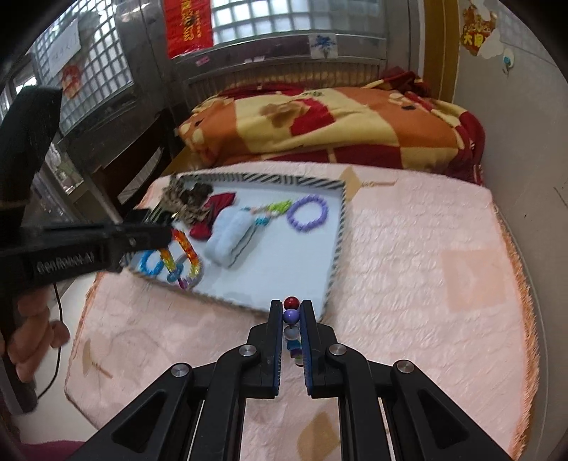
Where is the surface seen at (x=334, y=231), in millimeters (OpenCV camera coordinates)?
(69, -29, 311)

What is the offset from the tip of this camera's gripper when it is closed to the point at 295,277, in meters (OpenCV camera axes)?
(0.010, -0.003, 0.147)

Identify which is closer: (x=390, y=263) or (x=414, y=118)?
(x=390, y=263)

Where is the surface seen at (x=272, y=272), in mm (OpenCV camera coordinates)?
(-18, 28, 284)

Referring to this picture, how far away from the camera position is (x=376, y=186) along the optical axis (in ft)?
1.149

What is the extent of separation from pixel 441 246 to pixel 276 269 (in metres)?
0.255

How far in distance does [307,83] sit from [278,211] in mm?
480

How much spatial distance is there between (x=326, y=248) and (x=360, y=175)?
0.538ft

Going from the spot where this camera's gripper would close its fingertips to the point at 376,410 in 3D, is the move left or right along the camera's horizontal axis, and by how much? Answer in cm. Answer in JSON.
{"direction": "right", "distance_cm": 2.5}

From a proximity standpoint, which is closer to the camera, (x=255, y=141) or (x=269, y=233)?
(x=269, y=233)

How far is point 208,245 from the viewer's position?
11.03 inches

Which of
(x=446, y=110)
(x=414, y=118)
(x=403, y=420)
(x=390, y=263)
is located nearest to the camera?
(x=403, y=420)

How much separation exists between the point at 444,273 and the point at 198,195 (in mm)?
425

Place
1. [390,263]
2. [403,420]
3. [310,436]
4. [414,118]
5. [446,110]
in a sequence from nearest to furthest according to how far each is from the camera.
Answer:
1. [403,420]
2. [310,436]
3. [390,263]
4. [414,118]
5. [446,110]

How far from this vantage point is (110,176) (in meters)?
0.389

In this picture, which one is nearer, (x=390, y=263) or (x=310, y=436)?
(x=310, y=436)

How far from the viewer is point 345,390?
60 millimetres

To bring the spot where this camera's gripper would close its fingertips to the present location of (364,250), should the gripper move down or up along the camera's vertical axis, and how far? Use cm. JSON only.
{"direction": "up", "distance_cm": 3.7}

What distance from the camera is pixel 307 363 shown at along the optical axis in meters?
0.079

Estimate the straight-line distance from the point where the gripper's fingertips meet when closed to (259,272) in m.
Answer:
0.163

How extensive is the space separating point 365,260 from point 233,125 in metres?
0.336

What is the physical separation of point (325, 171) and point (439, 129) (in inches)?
9.62

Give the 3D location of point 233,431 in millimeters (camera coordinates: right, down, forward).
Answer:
(-15, 50, 44)

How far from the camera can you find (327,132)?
346 mm

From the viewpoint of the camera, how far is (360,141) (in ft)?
1.115

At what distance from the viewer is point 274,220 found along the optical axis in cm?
33.7

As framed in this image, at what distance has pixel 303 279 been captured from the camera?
273mm
